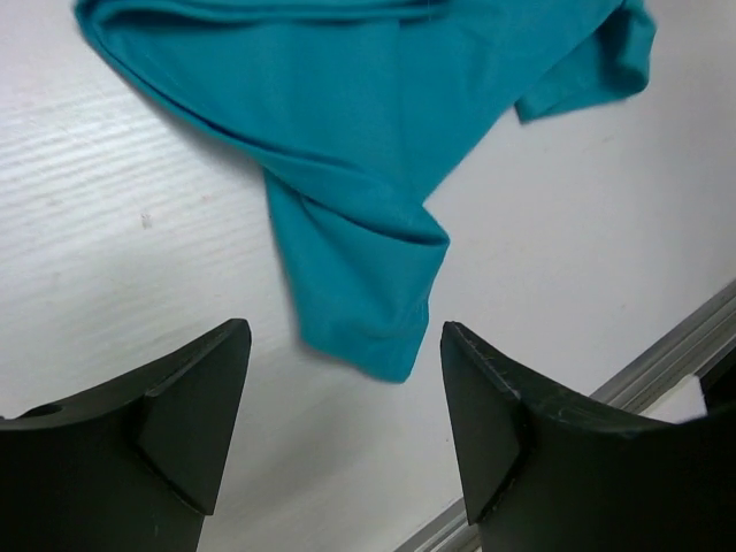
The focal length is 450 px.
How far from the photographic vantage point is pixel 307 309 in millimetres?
212

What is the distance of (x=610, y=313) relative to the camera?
31.6 centimetres

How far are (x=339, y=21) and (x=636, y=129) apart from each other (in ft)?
0.787

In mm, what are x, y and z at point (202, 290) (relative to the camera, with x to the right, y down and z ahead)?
(-68, 4, 197)

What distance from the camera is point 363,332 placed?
0.219m

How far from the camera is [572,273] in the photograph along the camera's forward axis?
29.9 cm

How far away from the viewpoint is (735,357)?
0.384 meters

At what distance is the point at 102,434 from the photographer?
0.217ft

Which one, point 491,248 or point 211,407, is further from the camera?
point 491,248

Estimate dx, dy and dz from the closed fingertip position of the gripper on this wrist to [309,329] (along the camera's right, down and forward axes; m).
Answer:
(-0.018, 0.006, 0.063)

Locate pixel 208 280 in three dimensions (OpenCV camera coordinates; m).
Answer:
(-0.066, 0.000, 0.198)

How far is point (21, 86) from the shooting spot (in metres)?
0.168

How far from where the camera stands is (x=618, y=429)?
0.060 metres

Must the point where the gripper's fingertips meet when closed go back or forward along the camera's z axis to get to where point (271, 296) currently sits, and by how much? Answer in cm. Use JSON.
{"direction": "forward", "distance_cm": 6.1}

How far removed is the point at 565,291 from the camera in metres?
0.296

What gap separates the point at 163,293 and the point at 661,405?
1.183ft

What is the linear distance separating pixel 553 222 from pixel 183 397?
0.263 metres

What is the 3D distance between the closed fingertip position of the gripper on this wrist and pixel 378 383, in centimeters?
9.4

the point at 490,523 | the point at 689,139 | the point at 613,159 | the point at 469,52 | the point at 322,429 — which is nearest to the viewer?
the point at 490,523

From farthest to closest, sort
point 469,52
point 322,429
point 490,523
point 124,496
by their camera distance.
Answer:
1. point 469,52
2. point 322,429
3. point 490,523
4. point 124,496

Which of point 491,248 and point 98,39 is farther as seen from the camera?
point 491,248

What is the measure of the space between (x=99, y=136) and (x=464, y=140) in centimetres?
18.2

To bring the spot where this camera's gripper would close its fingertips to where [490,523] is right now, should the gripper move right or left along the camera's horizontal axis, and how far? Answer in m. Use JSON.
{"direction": "right", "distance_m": 0.033}

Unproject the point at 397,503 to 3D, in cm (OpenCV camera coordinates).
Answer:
(2.0, 11.9, 23.9)

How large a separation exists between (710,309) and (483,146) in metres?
0.264

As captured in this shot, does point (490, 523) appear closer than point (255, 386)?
Yes

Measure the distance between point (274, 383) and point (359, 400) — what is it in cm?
4.6
